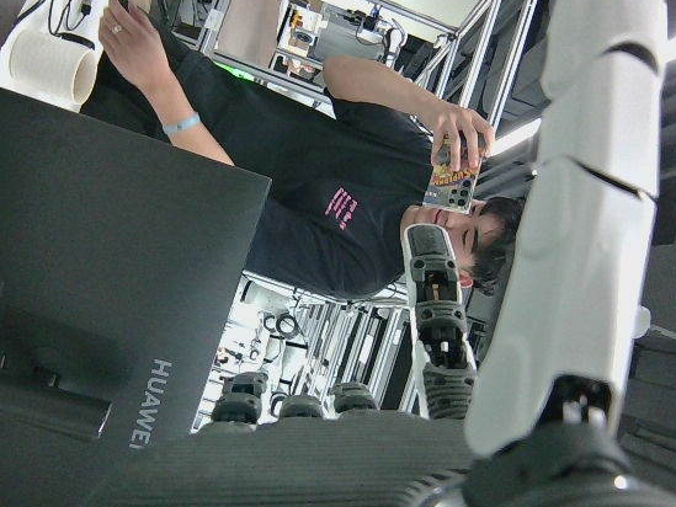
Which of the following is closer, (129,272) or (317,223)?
(129,272)

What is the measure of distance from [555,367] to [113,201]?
1.814 feet

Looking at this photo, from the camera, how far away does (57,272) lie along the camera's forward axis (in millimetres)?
571

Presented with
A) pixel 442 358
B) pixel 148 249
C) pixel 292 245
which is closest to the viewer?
pixel 442 358

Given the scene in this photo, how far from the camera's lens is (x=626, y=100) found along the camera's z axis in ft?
0.300

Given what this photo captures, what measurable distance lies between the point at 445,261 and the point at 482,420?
13.4 cm

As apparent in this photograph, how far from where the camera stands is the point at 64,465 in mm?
602

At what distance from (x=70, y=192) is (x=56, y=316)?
129 mm

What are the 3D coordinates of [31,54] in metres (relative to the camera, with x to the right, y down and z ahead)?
(-0.437, -0.284, 0.807)

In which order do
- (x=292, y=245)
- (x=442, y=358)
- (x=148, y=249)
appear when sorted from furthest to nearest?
(x=292, y=245)
(x=148, y=249)
(x=442, y=358)

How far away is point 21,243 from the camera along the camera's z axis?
566 millimetres

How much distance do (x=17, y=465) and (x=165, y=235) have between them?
0.305 m

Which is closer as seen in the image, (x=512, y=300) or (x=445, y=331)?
(x=512, y=300)

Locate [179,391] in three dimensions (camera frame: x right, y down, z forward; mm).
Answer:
(-169, 147, 597)

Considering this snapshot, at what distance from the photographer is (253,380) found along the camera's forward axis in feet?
0.641

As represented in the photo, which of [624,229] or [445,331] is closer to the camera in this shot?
[624,229]

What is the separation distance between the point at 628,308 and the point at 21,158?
601 millimetres

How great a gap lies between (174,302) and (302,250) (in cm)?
54.1

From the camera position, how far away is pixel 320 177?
120.3 centimetres

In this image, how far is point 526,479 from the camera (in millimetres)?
77

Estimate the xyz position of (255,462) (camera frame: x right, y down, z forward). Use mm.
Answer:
(-14, 35, 93)

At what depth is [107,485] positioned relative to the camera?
88 millimetres

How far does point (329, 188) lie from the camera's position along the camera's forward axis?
46.55 inches
